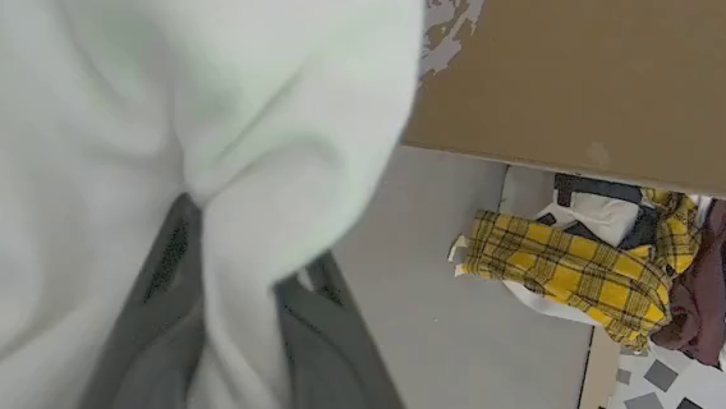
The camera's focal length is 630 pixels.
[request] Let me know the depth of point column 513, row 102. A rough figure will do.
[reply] I'd say 64 cm.
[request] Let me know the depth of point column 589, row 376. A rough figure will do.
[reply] I'd say 189 cm.
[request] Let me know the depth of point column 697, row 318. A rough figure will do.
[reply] I'd say 114 cm.
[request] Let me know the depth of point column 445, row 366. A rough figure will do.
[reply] I'd say 125 cm.
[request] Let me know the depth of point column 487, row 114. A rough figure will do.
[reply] I'd say 66 cm.
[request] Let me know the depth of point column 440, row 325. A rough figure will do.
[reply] I'd say 120 cm.
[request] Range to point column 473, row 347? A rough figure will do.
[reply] 133 cm from the camera.
